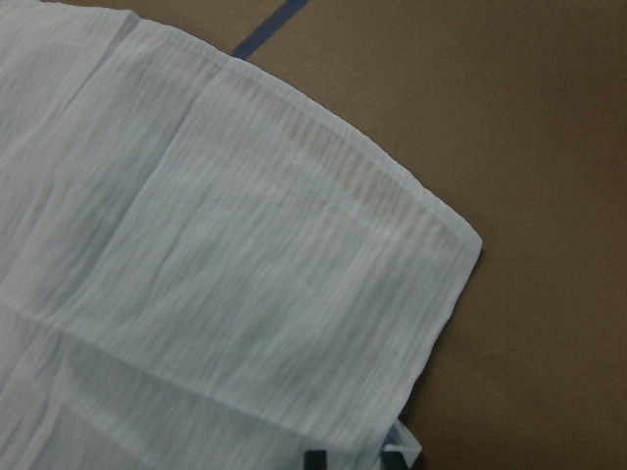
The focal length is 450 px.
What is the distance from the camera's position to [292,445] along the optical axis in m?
0.169

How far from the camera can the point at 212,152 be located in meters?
0.215

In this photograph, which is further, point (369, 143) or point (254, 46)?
point (254, 46)

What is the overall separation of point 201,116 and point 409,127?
0.100 metres

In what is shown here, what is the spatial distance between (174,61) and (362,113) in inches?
4.14

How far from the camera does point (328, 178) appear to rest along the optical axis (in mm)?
197

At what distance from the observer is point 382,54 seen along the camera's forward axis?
21.5 centimetres

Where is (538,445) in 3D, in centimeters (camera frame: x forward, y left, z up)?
(15.4, -7.6, -7.2)

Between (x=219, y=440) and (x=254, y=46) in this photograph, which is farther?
(x=254, y=46)

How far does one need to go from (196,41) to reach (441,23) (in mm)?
124

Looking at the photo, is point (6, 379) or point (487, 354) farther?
point (6, 379)

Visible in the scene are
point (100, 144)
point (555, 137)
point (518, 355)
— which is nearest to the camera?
point (518, 355)

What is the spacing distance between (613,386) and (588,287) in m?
0.035

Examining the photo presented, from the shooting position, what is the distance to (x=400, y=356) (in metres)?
0.170

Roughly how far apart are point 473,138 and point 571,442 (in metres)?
0.120

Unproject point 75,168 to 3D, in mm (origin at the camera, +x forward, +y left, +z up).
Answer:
(223, 118, 32)

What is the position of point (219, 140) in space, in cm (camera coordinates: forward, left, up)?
(21.6, 4.5, 4.4)

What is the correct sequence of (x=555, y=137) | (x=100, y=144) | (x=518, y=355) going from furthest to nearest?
(x=100, y=144) > (x=555, y=137) > (x=518, y=355)

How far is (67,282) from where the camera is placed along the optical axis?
20.6 cm

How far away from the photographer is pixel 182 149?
21.7 centimetres

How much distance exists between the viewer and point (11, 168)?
0.775ft

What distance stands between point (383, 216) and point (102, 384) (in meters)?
0.137

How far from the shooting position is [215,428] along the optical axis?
0.578ft
